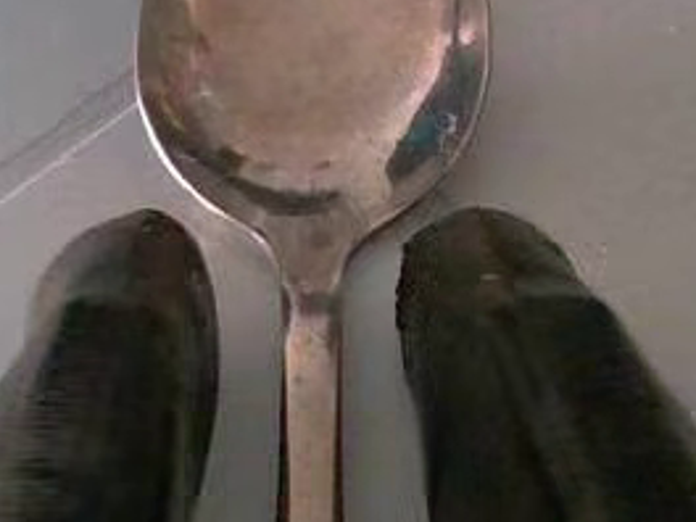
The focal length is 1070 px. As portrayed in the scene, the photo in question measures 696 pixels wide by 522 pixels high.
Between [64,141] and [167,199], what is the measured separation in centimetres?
1.5

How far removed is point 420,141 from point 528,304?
43 mm

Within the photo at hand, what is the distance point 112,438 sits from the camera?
0.224ft

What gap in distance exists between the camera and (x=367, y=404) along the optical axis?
0.101m

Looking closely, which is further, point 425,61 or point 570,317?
point 425,61

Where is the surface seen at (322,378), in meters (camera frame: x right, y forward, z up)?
(-0.003, 0.101, -0.011)

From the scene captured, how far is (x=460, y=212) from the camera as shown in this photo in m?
0.112

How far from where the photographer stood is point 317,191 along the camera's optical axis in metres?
0.121

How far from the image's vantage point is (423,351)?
9.7cm

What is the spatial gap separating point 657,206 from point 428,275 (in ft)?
0.098

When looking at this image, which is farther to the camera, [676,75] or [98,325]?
[676,75]

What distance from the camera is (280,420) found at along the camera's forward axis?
9.8 cm

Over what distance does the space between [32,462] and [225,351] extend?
0.040m

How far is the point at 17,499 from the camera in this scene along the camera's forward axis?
0.211 ft

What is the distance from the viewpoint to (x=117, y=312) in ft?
0.271

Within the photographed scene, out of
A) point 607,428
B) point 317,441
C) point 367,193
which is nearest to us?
point 607,428

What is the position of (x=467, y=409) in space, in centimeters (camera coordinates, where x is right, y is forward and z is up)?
(0.9, 8.2, -1.1)
